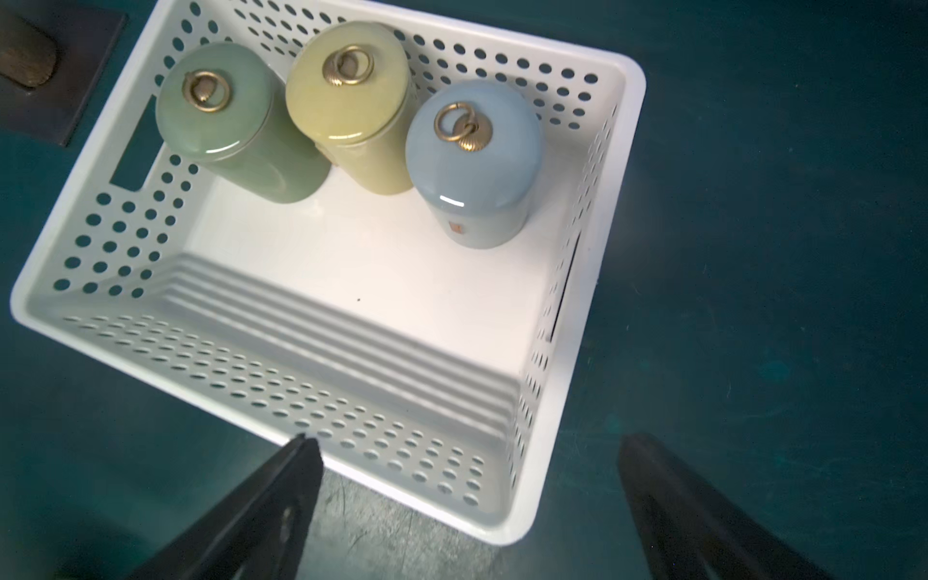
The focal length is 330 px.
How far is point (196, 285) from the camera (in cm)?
28.0
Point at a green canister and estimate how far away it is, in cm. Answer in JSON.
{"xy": [227, 125], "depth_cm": 20.0}
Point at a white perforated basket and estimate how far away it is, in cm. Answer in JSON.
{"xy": [314, 317], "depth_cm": 26.7}
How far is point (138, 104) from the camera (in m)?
0.225
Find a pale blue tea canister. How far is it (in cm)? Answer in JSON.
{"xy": [475, 131], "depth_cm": 17.5}
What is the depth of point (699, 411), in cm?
23.1
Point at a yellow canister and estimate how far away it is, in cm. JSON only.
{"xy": [353, 103], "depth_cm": 19.2}
